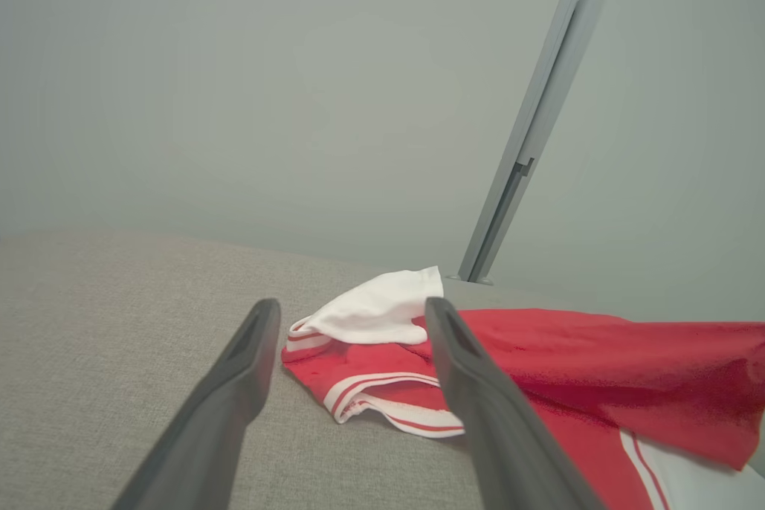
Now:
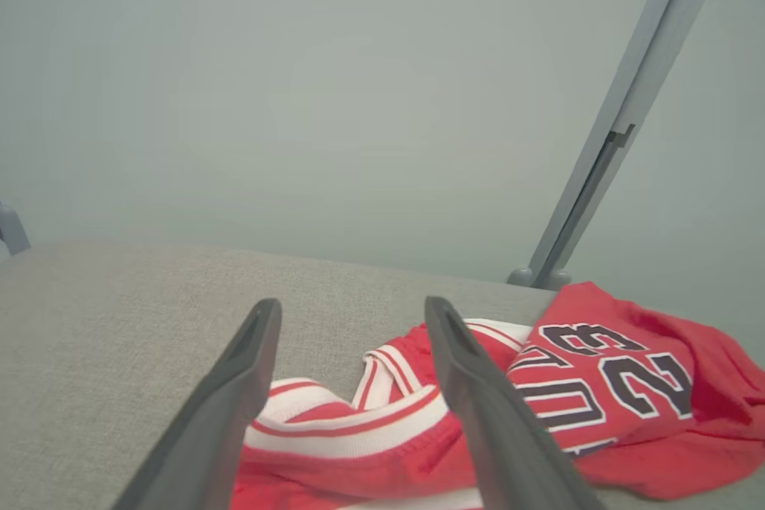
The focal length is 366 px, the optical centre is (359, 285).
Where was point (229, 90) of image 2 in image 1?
[205, 111]
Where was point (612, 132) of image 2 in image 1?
[517, 164]
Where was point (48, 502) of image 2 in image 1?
[78, 375]
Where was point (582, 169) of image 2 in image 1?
[496, 190]
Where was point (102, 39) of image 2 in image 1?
[95, 61]
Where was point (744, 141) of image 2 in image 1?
[619, 171]
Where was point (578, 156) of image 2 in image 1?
[492, 179]
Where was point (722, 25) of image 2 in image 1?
[594, 81]
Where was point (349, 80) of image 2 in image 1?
[308, 110]
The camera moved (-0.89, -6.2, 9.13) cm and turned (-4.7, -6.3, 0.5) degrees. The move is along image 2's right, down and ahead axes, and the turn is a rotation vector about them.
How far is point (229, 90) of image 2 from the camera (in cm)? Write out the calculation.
Match in image 1: (205, 111)
Lens distortion: small
With the camera's turn undone = (205, 111) rotated by (4.7, 6.3, -0.5) degrees = (243, 82)
Shift in x = 243 - 229 = 14 px
Pixels from centre = 243 - 359 = -116 px
Depth = (focal length × move right - pixels from centre × move ahead) / shift = (366 × (-0.89) - (-116) × 9.13) / 14 = (-325.74 - (-1059.08)) / 14 = 733.34 / 14 = 52.4 cm
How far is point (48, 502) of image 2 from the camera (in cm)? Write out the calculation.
Match in image 1: (78, 375)
Lens distortion: too large to triangulate
Depth ≈ 16.5 cm
